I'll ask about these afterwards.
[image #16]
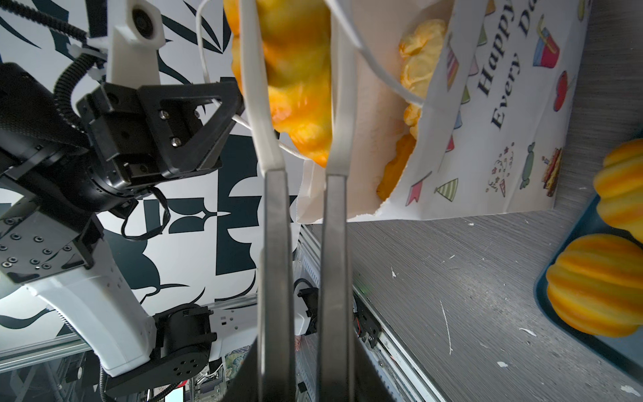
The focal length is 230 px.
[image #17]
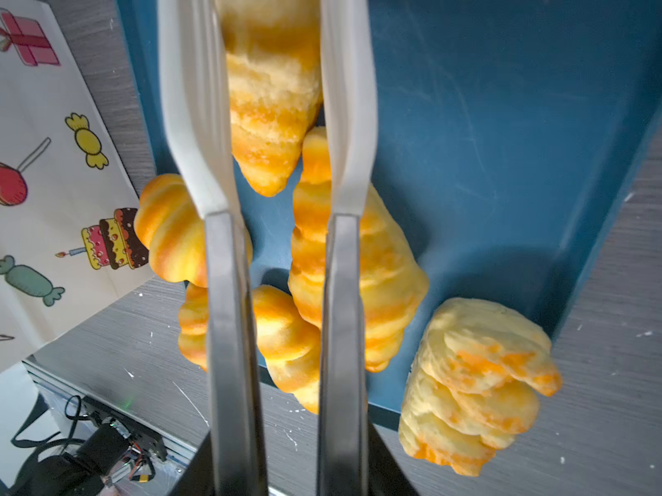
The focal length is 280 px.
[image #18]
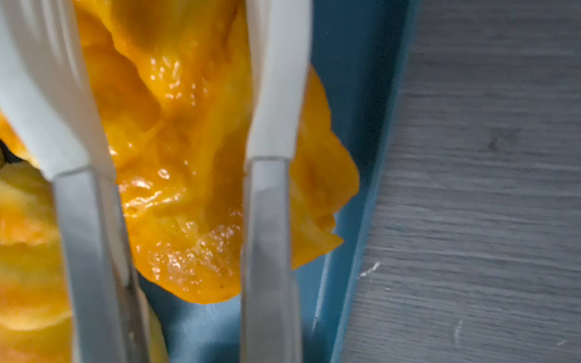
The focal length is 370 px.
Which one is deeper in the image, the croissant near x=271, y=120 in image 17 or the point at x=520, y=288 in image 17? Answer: the point at x=520, y=288 in image 17
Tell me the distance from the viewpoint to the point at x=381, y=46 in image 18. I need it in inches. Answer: approximately 5.0 inches
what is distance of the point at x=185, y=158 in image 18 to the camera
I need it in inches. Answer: approximately 3.8 inches
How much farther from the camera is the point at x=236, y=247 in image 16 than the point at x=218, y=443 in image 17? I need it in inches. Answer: 26.2 inches
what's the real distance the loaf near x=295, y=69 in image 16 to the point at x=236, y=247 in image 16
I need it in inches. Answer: approximately 27.6 inches
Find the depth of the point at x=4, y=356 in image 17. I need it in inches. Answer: approximately 5.5 inches
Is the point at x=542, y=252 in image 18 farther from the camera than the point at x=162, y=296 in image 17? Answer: no
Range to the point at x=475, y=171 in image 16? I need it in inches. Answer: approximately 6.3 inches
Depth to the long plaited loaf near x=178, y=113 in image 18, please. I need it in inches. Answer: approximately 3.8 inches
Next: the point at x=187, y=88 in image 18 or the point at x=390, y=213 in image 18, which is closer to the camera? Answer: the point at x=187, y=88 in image 18
